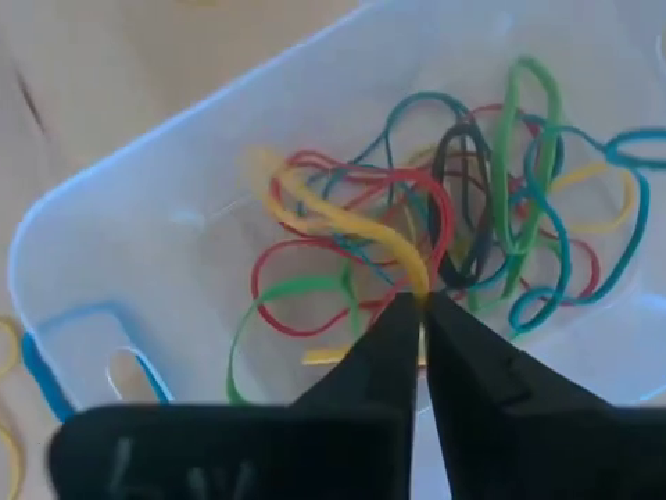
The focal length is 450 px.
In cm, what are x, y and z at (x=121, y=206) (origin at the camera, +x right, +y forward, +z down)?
(-8.9, 20.0, -1.9)

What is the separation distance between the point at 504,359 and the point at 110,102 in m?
0.194

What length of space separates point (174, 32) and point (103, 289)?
0.113 metres

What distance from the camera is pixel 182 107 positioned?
0.196 m

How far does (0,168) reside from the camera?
0.666 ft

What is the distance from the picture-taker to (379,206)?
0.187 meters

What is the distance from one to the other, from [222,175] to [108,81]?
63mm

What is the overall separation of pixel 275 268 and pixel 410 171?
70mm

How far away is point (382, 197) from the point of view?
187 mm

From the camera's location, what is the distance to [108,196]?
200mm

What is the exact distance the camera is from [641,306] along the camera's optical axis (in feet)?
0.601

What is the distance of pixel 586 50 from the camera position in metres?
0.182

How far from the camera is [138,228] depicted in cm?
19.9

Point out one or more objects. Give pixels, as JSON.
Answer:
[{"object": "yellow rubber band", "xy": [332, 215]}]

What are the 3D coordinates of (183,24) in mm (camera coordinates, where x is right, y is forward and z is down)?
(-63, 195, -95)
